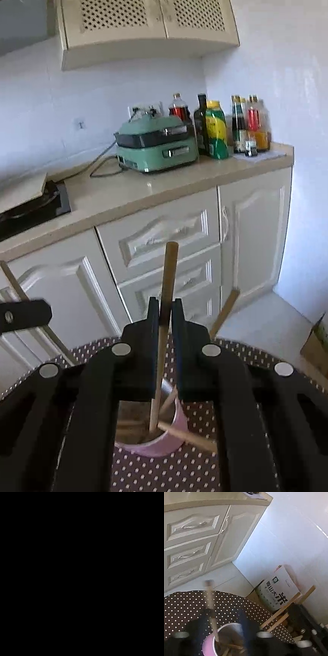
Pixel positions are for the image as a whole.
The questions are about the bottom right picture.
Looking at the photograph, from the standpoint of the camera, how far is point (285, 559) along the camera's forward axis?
1.023 metres

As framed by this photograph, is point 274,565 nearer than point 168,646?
No

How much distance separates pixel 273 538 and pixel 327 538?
43.8cm

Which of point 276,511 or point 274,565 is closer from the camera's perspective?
point 276,511

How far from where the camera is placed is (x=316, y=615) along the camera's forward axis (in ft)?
3.241

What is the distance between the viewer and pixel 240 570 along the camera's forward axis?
4.635 ft

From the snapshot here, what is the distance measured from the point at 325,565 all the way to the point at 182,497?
94.7 cm

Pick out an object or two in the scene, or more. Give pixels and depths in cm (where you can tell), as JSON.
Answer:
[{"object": "rice bag", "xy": [277, 590], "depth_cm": 96.7}, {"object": "pink cup", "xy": [209, 648], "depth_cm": 21.2}, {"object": "blurred chopstick", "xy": [210, 603]}]

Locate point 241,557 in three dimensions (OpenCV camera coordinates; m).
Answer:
(-0.044, -0.169, 1.333)

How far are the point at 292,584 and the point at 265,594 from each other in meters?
0.264

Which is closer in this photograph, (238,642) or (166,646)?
(166,646)

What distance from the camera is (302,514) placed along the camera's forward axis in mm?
794

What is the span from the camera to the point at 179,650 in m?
0.062

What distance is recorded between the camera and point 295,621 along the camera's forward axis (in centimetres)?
14.2

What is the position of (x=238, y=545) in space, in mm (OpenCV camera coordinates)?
(-64, -252, 1154)

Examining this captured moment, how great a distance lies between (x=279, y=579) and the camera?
0.935 metres

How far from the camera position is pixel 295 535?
892 millimetres

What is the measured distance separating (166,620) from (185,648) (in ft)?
0.799
